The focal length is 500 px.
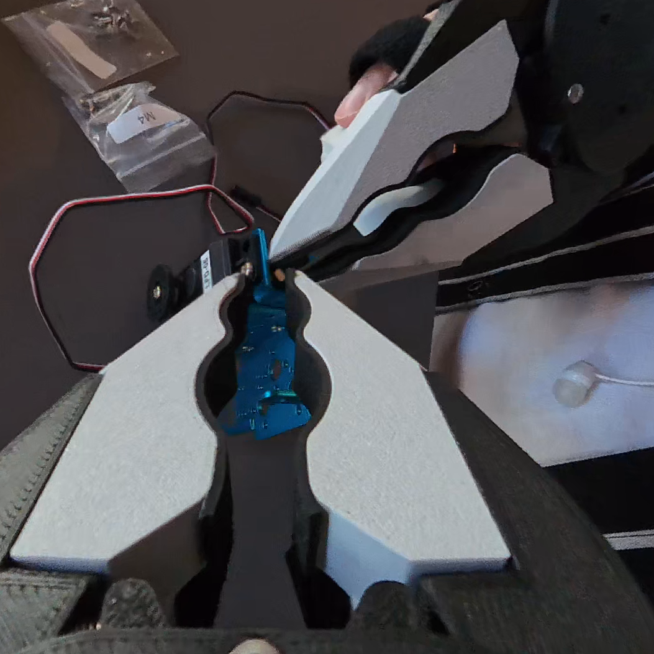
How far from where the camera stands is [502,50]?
16.1cm

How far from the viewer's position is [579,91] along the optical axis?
0.570 feet

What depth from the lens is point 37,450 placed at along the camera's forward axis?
75 millimetres

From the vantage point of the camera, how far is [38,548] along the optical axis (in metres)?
0.062

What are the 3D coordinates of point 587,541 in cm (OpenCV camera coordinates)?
(3.4, 2.8, 7.1)

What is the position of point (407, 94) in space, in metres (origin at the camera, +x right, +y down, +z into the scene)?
(0.022, -0.070, 0.153)

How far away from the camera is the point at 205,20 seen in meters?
0.240

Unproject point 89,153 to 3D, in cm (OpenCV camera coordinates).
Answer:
(-9.8, -7.1, 19.3)

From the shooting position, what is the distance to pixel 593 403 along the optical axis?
227mm

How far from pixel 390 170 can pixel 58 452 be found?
12.4 cm

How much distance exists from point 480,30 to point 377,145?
0.152 feet

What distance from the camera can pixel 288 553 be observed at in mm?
198

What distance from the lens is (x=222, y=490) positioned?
0.239 feet

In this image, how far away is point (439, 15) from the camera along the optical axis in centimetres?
15.6
